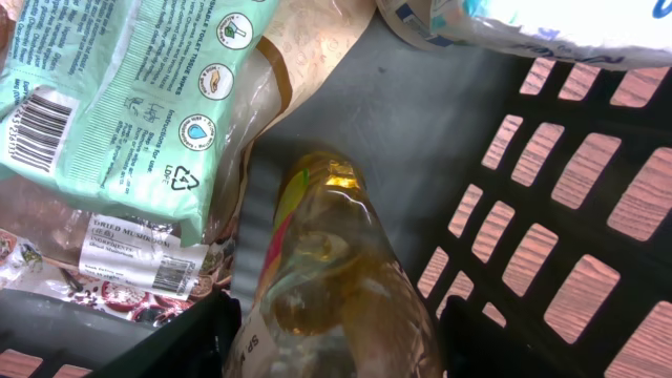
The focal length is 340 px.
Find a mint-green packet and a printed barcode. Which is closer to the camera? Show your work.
Mint-green packet: pixel (118, 79), depth ≈ 11.6 cm
Printed barcode: pixel (175, 269), depth ≈ 15.9 cm
Comparison: 11.6 < 15.9
Answer: mint-green packet
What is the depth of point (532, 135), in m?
0.142
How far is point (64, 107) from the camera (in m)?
0.113
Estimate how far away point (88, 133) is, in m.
0.116
